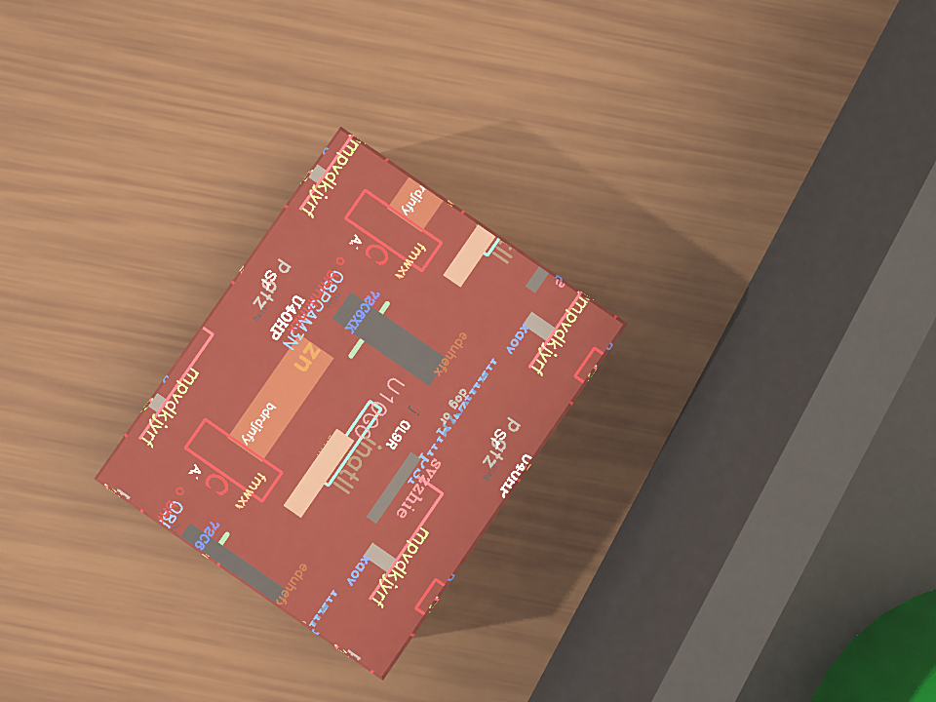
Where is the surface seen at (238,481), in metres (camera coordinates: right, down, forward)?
(-0.048, 0.027, 0.188)

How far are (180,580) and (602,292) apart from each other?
12.3 centimetres

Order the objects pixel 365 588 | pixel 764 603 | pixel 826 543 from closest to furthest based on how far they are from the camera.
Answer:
pixel 764 603 < pixel 365 588 < pixel 826 543

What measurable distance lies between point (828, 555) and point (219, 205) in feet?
0.552

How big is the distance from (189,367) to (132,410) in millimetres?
38

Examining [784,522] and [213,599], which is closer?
[784,522]

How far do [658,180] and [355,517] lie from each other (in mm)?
108

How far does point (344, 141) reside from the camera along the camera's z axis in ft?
0.623

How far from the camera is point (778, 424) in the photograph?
15.0 centimetres

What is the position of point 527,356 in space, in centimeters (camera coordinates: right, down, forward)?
(1.3, 0.1, 18.9)

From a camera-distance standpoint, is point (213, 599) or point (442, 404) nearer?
point (442, 404)

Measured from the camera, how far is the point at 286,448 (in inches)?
7.40

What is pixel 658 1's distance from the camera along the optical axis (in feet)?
0.722

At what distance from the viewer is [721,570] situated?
14.1cm

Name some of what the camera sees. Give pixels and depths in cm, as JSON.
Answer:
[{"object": "box", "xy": [361, 403], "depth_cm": 18.8}]

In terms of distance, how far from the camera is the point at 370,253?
18.9 centimetres

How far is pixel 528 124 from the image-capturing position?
0.719 feet

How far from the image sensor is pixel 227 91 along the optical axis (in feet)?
0.719
